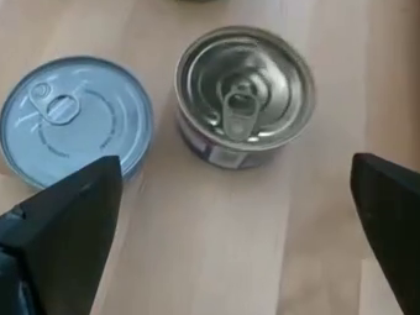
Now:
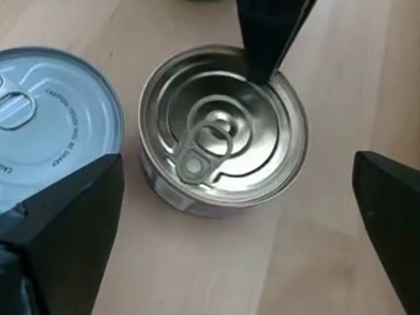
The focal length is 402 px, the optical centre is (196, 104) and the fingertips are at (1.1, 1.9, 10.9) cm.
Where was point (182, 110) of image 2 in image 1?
[211, 85]
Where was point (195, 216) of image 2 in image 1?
[239, 170]
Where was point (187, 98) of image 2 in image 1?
[212, 75]
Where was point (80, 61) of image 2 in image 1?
[109, 63]
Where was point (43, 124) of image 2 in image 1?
[88, 117]
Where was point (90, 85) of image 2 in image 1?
[120, 82]
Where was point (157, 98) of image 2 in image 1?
[187, 78]
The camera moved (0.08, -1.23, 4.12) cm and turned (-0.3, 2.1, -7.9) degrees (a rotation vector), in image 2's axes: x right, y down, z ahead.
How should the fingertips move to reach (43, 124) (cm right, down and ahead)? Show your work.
Same point in image 1: (88, 117)
Lens distortion: small
With the camera's turn undone = (88, 117) rotated by (0.3, -2.1, 7.9) degrees = (71, 99)
Shift in x = 71 - 43 = 28 px
Pixels from centre = 71 - 196 = -125 px
Depth = (focal length · move right - pixels from centre · move ahead) / shift = (402 · 0.08 - (-125) · 4.12) / 28 = (32.16 - (-515)) / 28 = 547.16 / 28 = 19.5 cm
Right of the camera = (x - centre x) · depth / focal length = (43 - 196) · 19.5 / 402 = -7.4 cm
Down from the camera = (y - centre y) · depth / focal length = (124 - 104) · 19.5 / 402 = 1.0 cm
Offset = (right, down, depth) - fingertips = (-7.4, 1.0, 19.5) - (1.1, 1.9, 10.9) = (-8.5, -0.9, 8.6) cm
Between the fingers? no
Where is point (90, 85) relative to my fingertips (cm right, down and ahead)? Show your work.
Same point in image 1: (120, 82)
Lens distortion: small
With the camera's turn undone = (120, 82) rotated by (0.3, -2.1, 7.9) degrees = (109, 68)
Shift in x = 109 - 90 = 19 px
Pixels from centre = 109 - 196 = -87 px
Depth = (focal length · move right - pixels from centre · move ahead) / shift = (402 · 0.08 - (-87) · 4.12) / 19 = (32.16 - (-358.44)) / 19 = 390.6 / 19 = 20.6 cm
Right of the camera = (x - centre x) · depth / focal length = (90 - 196) · 20.6 / 402 = -5.4 cm
Down from the camera = (y - centre y) · depth / focal length = (85 - 104) · 20.6 / 402 = -1.0 cm
Offset = (right, down, depth) - fingertips = (-5.4, -1.0, 20.6) - (1.1, 1.9, 10.9) = (-6.5, -2.9, 9.7) cm
Between the fingers? no
